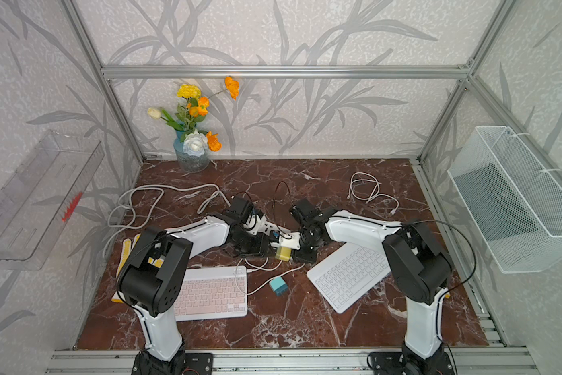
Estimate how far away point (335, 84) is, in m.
1.032
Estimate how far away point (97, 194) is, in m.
0.987
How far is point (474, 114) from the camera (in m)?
0.977
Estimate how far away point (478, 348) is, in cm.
80.0
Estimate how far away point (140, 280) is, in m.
0.499
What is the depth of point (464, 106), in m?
1.024
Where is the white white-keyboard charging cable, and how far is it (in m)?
(363, 187), 1.142 m
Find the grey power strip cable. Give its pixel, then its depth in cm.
(190, 183), 114.9 cm
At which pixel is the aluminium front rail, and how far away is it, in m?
(62, 371), 0.761 m
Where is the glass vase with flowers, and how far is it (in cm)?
(192, 145), 89.9 cm
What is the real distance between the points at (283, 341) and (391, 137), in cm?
87.0
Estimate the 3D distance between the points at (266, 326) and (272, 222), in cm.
32.6
